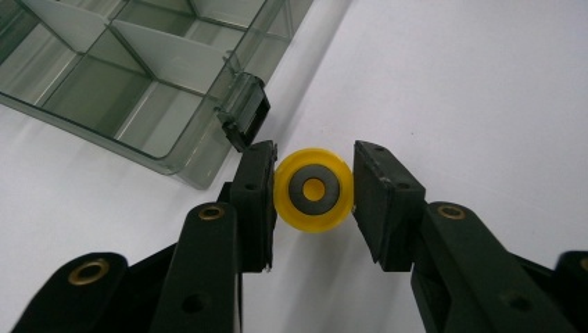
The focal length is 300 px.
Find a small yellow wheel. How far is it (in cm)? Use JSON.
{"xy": [312, 185], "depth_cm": 9.5}
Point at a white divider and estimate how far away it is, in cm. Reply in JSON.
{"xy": [185, 63], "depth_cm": 13.8}
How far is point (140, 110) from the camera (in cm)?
16.4
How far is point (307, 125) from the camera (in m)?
0.15
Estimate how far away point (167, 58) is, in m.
0.14
